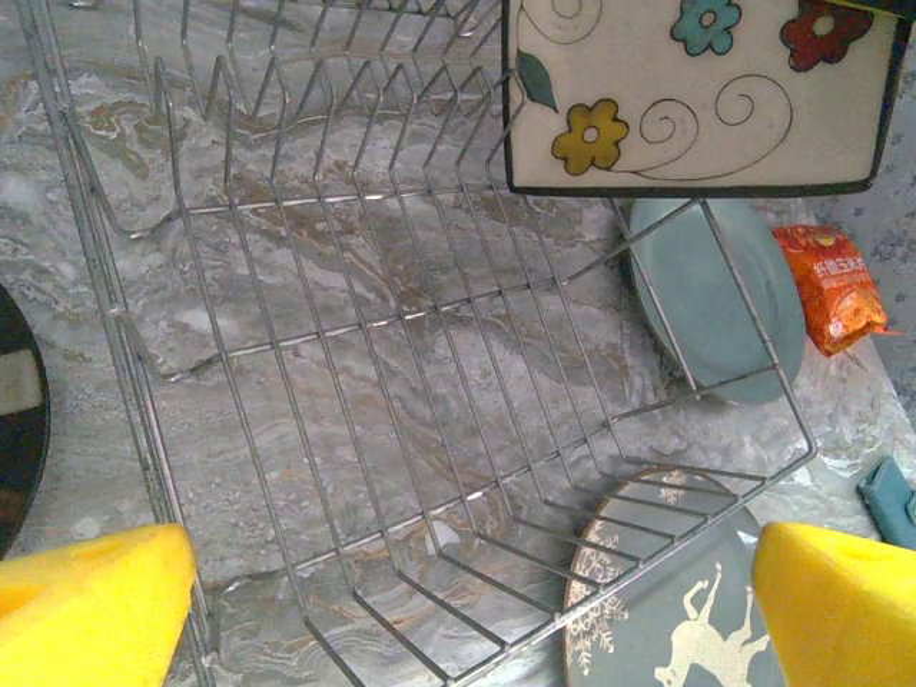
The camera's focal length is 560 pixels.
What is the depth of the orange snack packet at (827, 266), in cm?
59.1
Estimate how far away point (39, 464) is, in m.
0.23
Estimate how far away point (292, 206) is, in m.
0.35
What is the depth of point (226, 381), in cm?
30.3
